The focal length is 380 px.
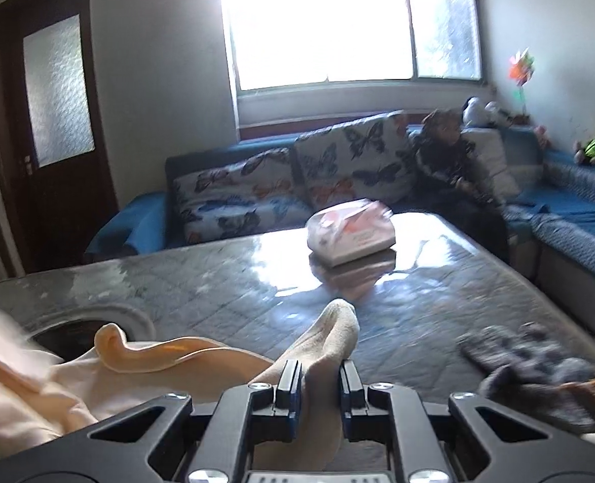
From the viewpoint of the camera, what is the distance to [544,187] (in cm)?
192.9

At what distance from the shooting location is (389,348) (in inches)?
13.56

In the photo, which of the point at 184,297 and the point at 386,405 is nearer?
the point at 386,405

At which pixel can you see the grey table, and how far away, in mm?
[227,283], 525 mm

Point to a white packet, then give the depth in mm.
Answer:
(351, 235), 537 mm

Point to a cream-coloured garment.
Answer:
(65, 384)

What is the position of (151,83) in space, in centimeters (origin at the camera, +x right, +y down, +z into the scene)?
(-83.1, -91.2, 190.5)

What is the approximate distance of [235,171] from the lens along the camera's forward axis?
74.35 inches

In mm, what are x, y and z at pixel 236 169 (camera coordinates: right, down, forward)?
(-312, -369, 1890)

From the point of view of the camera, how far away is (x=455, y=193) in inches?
64.13

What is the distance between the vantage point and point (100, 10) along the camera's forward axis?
167.8cm

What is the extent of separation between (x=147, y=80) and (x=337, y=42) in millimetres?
1481

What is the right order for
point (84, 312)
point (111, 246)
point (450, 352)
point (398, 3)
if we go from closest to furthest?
1. point (450, 352)
2. point (84, 312)
3. point (111, 246)
4. point (398, 3)

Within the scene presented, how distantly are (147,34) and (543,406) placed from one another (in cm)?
230.5

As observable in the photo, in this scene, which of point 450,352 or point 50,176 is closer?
point 450,352

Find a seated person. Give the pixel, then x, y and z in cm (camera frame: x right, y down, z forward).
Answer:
(455, 166), at (79.5, -39.4, 177.0)

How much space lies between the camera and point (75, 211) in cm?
219.5

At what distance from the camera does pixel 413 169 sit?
1887 millimetres

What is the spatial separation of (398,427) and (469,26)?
11.552 ft

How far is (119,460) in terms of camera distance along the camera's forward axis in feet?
0.177

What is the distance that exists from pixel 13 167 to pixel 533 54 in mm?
3709
